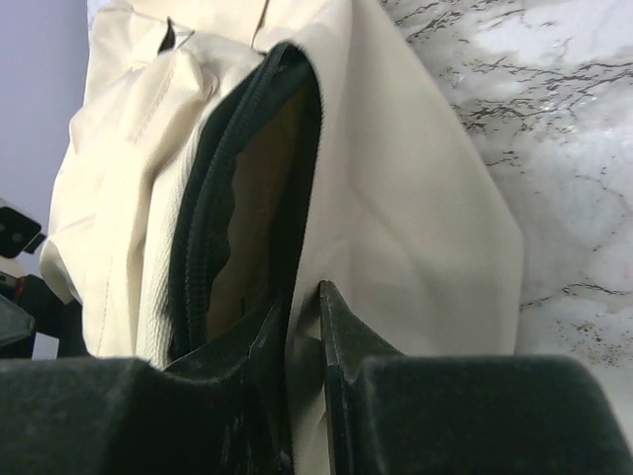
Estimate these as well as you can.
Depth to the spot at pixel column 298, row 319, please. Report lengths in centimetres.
12.8 centimetres.
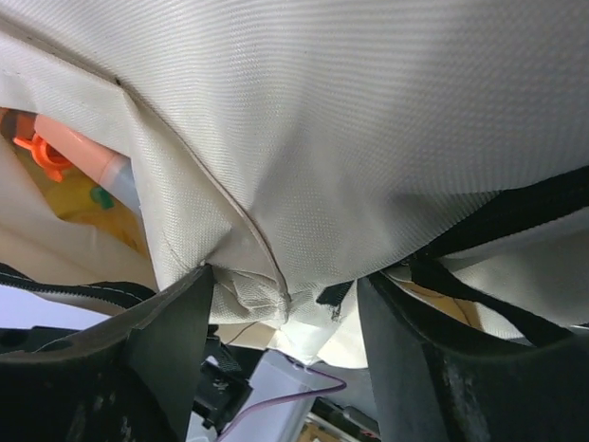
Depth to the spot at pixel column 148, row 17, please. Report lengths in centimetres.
10.2 centimetres.
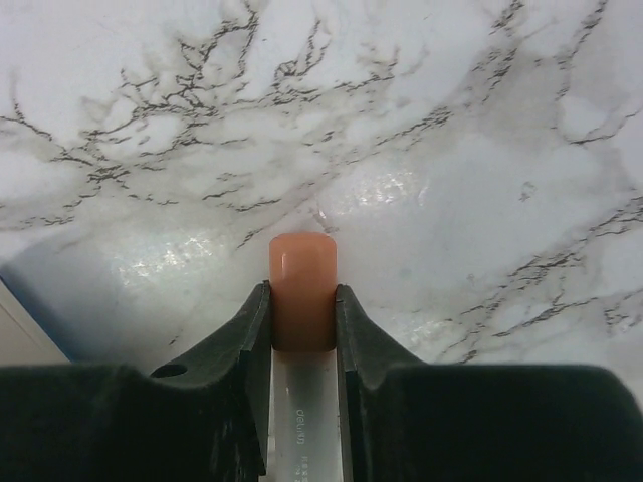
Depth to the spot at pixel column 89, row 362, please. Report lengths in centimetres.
16.0 centimetres.
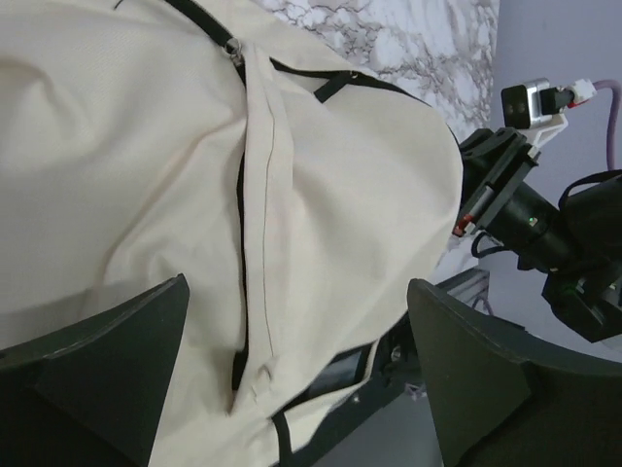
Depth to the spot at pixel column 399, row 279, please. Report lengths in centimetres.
29.3 centimetres.
